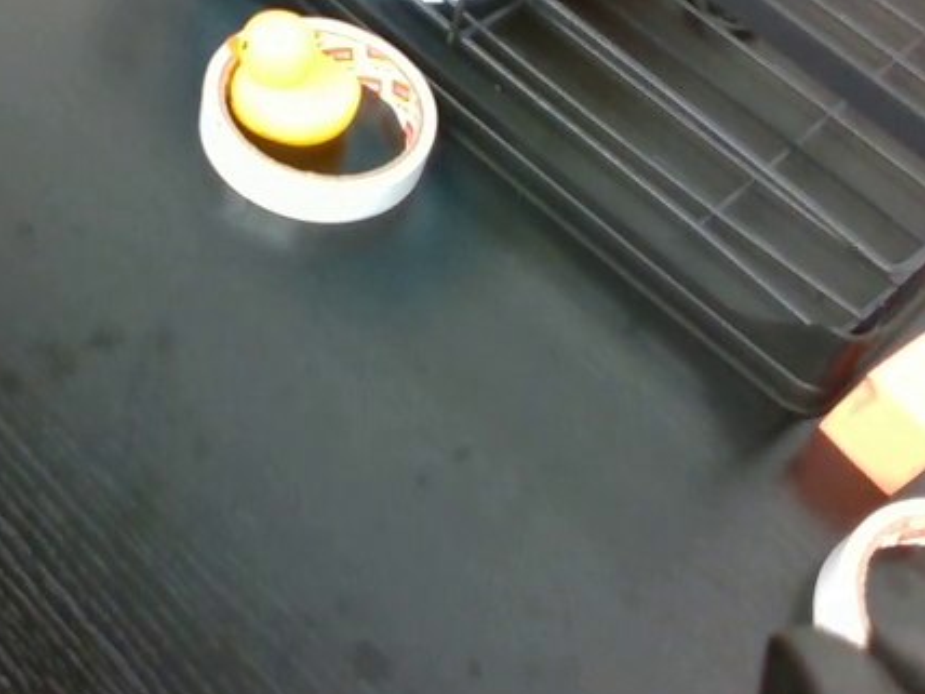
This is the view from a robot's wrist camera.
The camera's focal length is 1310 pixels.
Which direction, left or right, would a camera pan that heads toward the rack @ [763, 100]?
Right

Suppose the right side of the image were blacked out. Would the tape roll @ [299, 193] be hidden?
No

